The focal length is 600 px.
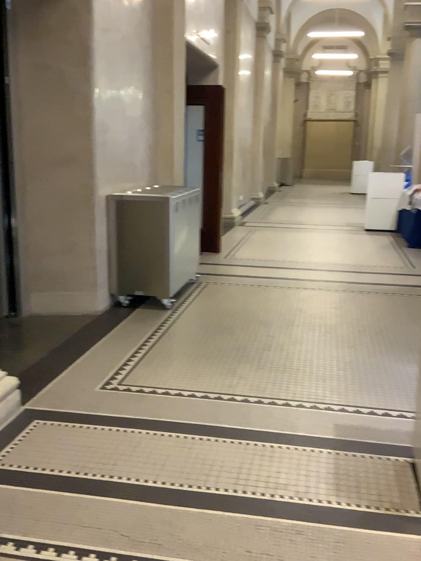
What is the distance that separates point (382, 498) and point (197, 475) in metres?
0.79

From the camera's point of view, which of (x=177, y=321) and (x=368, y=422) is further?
(x=177, y=321)

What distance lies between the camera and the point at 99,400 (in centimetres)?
346

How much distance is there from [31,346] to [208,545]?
245cm

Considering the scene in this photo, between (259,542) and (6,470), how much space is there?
1.18m

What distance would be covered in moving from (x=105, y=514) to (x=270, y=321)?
2749 millimetres

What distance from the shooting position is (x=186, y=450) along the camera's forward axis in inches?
114

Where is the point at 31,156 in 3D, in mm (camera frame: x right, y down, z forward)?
(-1440, -1004, 4856)

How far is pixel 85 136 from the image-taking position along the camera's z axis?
487cm

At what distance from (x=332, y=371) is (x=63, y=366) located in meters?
1.75

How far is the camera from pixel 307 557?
2173mm

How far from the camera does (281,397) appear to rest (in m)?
3.51

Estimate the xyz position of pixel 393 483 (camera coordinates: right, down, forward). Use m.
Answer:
(0.80, 0.89, 2.61)

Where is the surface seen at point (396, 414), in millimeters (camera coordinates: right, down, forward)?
(1019, 731, 3277)

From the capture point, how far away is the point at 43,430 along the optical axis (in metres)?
3.07

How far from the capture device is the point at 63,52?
4690 millimetres

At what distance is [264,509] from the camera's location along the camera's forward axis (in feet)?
8.00

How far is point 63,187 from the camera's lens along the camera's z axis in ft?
16.2

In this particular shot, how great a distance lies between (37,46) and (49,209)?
1.28 m
